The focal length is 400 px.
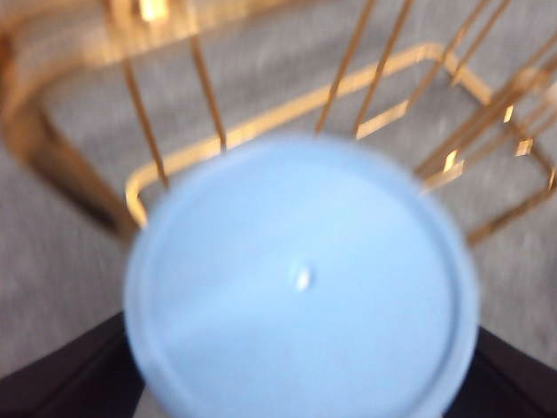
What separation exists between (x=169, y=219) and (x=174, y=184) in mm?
160

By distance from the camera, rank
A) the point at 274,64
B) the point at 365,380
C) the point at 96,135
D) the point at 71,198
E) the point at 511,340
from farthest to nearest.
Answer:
1. the point at 274,64
2. the point at 96,135
3. the point at 511,340
4. the point at 71,198
5. the point at 365,380

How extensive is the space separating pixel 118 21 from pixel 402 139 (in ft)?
0.69

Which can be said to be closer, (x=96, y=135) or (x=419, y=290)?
(x=419, y=290)

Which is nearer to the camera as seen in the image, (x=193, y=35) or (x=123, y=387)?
(x=193, y=35)

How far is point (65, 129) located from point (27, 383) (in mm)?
200

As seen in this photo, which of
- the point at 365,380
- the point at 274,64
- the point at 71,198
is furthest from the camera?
the point at 274,64

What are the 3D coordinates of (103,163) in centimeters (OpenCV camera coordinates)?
(-10.1, -2.6, 23.5)

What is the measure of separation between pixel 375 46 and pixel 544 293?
186 mm

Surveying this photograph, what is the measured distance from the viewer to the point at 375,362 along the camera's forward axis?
65mm

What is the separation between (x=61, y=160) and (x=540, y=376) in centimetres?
10.2

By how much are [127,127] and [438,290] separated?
8.67 inches

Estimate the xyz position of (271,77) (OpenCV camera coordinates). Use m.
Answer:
(-0.005, -0.086, 0.264)

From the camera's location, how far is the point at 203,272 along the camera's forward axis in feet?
0.23

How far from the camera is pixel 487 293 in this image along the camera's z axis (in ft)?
0.71

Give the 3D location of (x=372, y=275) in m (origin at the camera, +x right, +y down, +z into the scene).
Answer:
(0.017, 0.012, 0.072)

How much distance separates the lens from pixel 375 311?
6.9 centimetres

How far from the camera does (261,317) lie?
0.07 metres

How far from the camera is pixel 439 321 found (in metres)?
0.07

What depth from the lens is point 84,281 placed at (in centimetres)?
21.1

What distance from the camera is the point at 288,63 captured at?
0.27 meters

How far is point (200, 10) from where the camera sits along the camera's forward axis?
0.07 m
